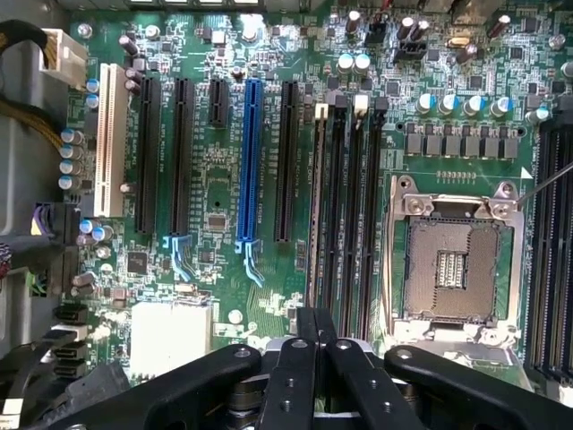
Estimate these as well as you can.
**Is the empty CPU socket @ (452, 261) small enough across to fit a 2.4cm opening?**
No.

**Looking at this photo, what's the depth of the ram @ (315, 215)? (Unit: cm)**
Roughly 20.1cm.

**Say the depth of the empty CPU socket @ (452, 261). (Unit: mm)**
Roughly 198mm.

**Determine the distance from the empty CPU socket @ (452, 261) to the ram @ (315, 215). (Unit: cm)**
Roughly 8.1cm.

